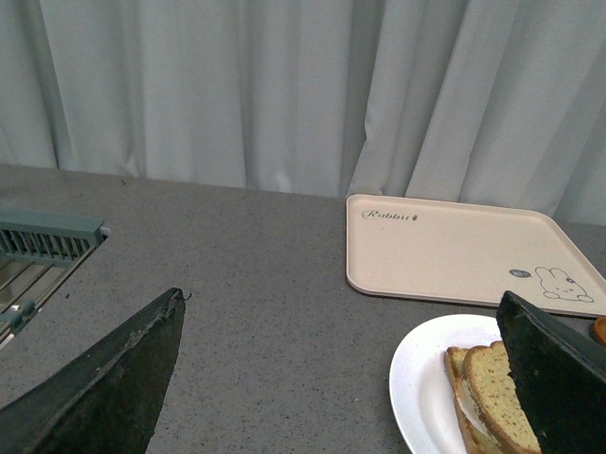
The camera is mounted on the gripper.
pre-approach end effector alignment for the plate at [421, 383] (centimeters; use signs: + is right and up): (11.0, -25.5)
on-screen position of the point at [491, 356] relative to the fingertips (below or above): below
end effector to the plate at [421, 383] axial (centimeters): 17.3
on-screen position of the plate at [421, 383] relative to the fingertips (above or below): below
